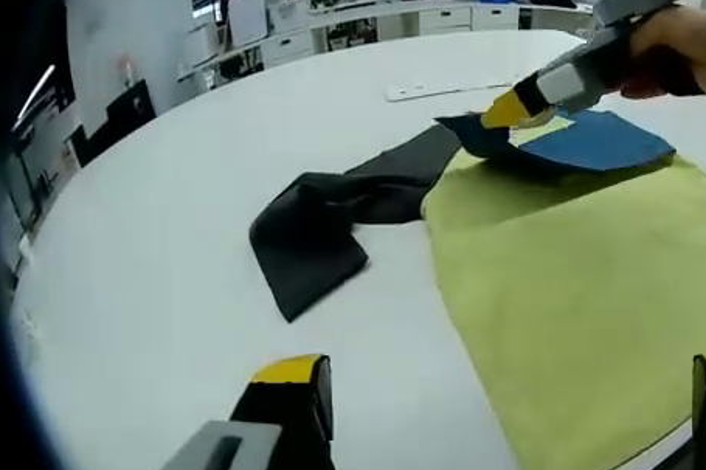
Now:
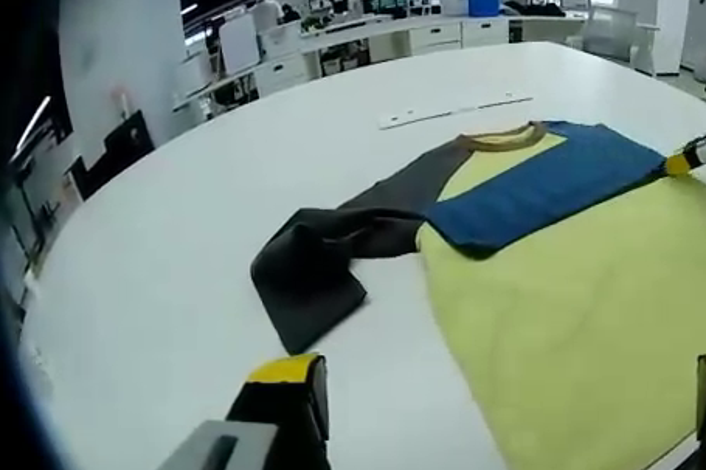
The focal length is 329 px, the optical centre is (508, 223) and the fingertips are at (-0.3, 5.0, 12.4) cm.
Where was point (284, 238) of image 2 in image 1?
[288, 197]
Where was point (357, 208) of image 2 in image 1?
[363, 174]
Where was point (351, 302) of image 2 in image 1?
[352, 265]
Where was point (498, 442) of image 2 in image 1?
[499, 415]
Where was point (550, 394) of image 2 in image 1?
[550, 369]
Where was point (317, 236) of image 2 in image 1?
[321, 198]
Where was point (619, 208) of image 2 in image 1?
[622, 192]
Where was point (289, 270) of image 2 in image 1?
[290, 230]
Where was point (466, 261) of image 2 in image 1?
[470, 231]
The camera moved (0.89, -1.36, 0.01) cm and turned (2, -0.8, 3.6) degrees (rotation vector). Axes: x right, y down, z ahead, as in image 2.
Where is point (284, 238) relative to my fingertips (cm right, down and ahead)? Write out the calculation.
Match in image 1: (288, 197)
Lens distortion: too large to triangulate
Depth by eye ≈ 24.9 cm
Right of the camera ≈ -20.4 cm
Down from the camera ≈ 1.3 cm
Offset = (right, down, depth) − fingertips = (-20.4, 1.3, 24.9) − (-0.3, 5.0, 12.4) = (-20.1, -3.7, 12.5) cm
Between the fingers? no
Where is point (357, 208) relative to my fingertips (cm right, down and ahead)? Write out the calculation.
Match in image 1: (363, 174)
Lens distortion: too large to triangulate
Depth by eye ≈ 30.7 cm
Right of the camera ≈ -15.2 cm
Down from the camera ≈ -1.5 cm
Offset = (right, down, depth) − fingertips = (-15.2, -1.5, 30.7) − (-0.3, 5.0, 12.4) = (-14.9, -6.5, 18.3) cm
Between the fingers? no
